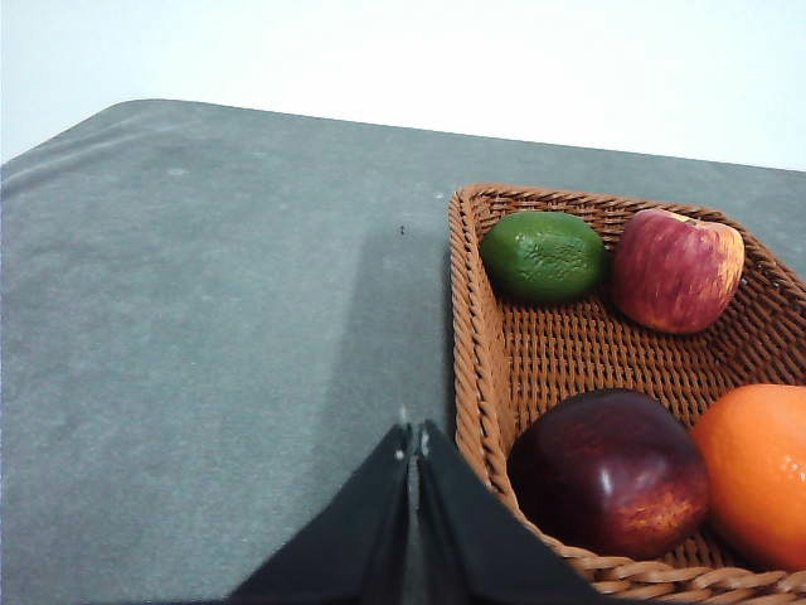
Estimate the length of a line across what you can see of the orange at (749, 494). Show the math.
Physical size: about 6.6 cm
Edge pixels: (749, 386), (749, 556)
Size in pixels = 556 - 386 = 170 px
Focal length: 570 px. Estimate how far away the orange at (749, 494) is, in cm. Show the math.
Depth = focal length * physical size / size in pixels = 570 * 6.6 / 170 = 22.1 cm
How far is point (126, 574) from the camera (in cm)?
20.8
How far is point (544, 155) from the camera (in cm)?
67.9
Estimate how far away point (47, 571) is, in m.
0.205
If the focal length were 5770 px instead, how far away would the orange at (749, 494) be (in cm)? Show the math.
Depth = focal length * physical size / size in pixels = 5770 * 6.6 / 170 = 224.0 cm
